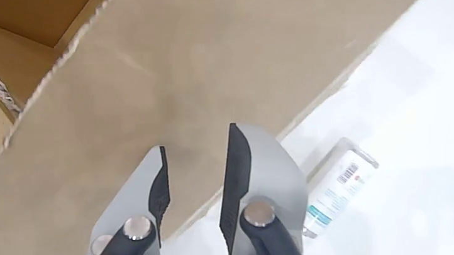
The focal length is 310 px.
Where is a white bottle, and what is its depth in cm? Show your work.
Pixel: (339, 176)
Opposite edges: (312, 176), (347, 203)
Apparent span = √((347 - 312)² + (203 - 176)²) = 44 px
True span ≈ 4.0 cm
Distance from the camera = focal length · true span / apparent span = 310 · 4.0 / 44 = 28.2 cm
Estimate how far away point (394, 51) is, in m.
0.304
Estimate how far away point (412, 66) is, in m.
0.300
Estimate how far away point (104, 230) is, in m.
0.087
